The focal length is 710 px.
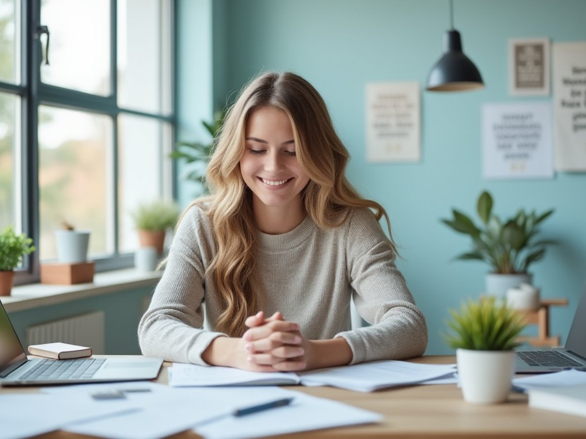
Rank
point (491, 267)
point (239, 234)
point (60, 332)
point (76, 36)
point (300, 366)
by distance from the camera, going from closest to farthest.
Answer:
point (300, 366) → point (239, 234) → point (60, 332) → point (76, 36) → point (491, 267)

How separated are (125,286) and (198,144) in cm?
111

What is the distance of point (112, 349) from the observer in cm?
343

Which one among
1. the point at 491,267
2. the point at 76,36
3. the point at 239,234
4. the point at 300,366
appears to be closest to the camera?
the point at 300,366

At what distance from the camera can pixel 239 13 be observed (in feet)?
15.3

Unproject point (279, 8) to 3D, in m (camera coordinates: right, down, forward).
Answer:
(-0.09, -1.36, 4.60)

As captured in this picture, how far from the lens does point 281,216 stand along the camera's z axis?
6.63 ft

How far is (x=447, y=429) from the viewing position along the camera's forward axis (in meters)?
1.02

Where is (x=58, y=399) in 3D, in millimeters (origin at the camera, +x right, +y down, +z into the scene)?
(-398, 305, 1196)

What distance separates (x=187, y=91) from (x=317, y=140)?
8.96 feet

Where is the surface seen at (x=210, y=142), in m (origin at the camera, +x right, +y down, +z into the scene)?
(-0.50, -0.47, 4.33)

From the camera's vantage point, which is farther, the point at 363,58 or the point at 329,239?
the point at 363,58

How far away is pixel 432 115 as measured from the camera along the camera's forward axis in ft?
14.6

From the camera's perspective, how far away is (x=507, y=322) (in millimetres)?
1170

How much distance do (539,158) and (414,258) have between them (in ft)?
3.15

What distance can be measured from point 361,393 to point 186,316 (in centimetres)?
61

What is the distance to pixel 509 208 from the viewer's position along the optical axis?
4386 millimetres

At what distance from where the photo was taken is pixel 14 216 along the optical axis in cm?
308

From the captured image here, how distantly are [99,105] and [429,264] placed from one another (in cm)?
219

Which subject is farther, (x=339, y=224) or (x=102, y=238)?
(x=102, y=238)

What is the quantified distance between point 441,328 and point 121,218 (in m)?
2.00

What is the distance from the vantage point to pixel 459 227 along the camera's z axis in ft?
13.4

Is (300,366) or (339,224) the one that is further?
(339,224)
